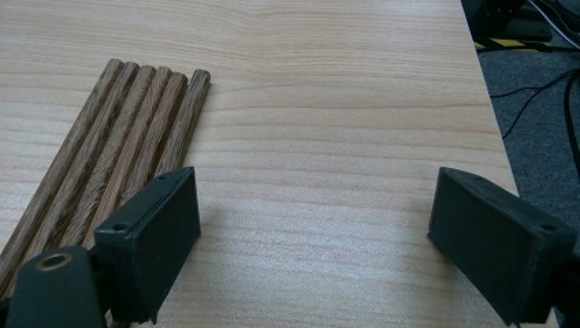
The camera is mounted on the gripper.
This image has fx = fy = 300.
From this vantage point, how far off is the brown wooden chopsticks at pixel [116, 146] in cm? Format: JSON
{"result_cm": 11.0}
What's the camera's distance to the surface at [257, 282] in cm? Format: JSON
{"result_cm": 9.4}
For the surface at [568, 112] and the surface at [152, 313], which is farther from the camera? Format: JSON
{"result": "surface at [568, 112]"}
